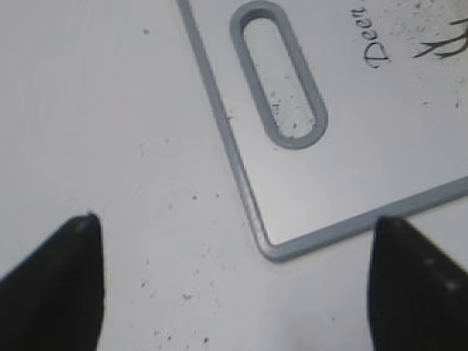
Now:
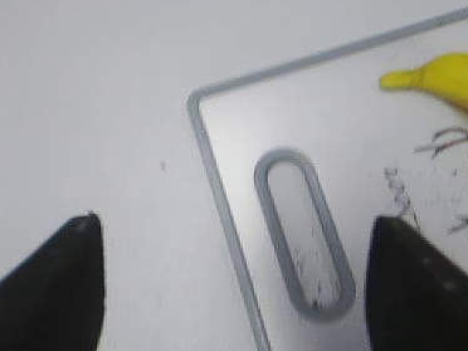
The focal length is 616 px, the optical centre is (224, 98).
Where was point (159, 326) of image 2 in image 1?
[141, 168]
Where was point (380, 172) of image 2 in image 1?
[348, 13]
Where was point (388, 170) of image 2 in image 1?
[355, 10]
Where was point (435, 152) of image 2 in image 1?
out of view
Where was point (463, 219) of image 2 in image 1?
[428, 44]
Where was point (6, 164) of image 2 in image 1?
[0, 42]
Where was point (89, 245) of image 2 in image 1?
on the gripper
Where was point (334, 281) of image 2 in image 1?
[308, 117]
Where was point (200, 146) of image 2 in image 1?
[178, 9]
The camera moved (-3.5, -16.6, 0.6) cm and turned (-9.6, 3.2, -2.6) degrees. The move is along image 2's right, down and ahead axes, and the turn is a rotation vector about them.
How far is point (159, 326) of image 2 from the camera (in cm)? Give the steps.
Same point in image 1: (141, 168)
Lens distortion: small
Without the rotation = (141, 168) rotated by (9.6, -3.2, 2.6) degrees = (105, 60)
Shift in y = 60 - 326 = -266 px
Pixels from centre = 60 - 98 = -38 px
Depth = (focal length · move down - pixels from centre · move ahead) / shift = (616 · (-16.6) - (-38) · 0.6) / (-266) = (-10225.6 - (-22.8)) / (-266) = -10202.8 / (-266) = 38.4 cm
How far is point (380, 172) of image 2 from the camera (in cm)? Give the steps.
Same point in image 1: (348, 13)
Lens distortion: small
Without the rotation = (348, 13) rotated by (9.6, -3.2, 2.6) degrees = (323, -89)
Shift in y = -89 - 172 = -261 px
Pixels from centre = -89 - 98 = -187 px
Depth = (focal length · move down - pixels from centre · move ahead) / shift = (616 · (-16.6) - (-187) · 0.6) / (-261) = (-10225.6 - (-112.2)) / (-261) = -10113.4 / (-261) = 38.7 cm
